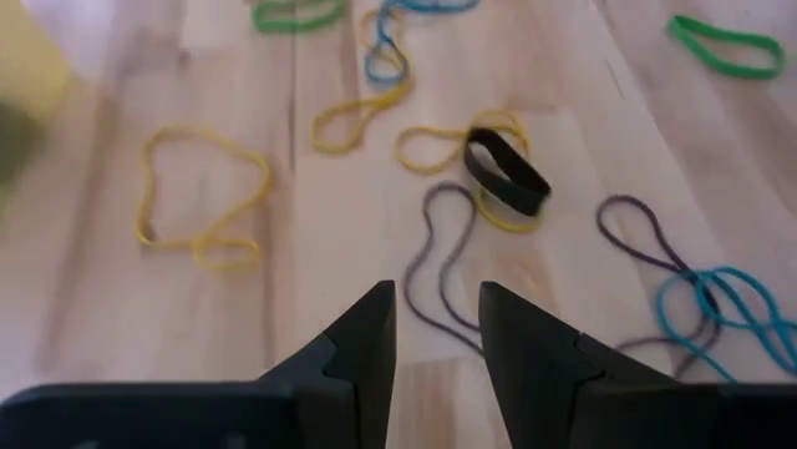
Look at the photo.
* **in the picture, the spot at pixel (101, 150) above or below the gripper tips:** Above.
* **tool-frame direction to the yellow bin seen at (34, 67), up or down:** Up.
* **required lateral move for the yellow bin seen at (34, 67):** Left.
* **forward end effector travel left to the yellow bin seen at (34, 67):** 183mm.
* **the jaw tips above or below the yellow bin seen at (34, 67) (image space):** Below.
